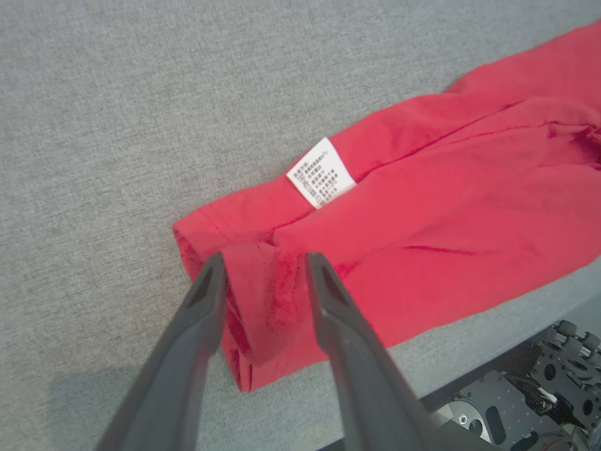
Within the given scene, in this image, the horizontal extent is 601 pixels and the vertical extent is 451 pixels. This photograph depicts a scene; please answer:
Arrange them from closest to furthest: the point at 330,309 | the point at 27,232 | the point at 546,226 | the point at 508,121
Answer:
the point at 330,309 < the point at 27,232 < the point at 508,121 < the point at 546,226

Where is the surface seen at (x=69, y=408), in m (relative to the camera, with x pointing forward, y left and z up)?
(0.133, 0.106, -0.084)

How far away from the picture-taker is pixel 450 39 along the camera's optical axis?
0.633ft

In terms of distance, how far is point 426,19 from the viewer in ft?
0.621

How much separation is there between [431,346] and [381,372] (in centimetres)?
14.8

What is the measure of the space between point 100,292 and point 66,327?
0.022 m

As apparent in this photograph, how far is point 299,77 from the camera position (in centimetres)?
16.4

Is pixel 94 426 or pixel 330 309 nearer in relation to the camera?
pixel 330 309

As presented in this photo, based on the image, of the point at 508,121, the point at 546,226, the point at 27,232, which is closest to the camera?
the point at 27,232

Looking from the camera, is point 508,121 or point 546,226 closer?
point 508,121

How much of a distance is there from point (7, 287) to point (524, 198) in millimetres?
276

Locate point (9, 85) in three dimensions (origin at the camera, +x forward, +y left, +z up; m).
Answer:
(0.128, 0.135, 0.065)

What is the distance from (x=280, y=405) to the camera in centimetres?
16.4

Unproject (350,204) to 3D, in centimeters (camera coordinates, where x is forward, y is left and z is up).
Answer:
(14.4, -2.3, 0.9)

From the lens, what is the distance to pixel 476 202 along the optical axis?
18.6 centimetres

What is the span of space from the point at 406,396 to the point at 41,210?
6.16 inches

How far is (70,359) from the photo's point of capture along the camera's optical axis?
0.433 ft

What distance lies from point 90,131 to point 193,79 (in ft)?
0.179

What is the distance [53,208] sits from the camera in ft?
0.425

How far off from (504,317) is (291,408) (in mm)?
150

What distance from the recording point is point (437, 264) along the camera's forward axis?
0.180m

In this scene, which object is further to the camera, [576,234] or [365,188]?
[576,234]

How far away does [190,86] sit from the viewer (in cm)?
14.8
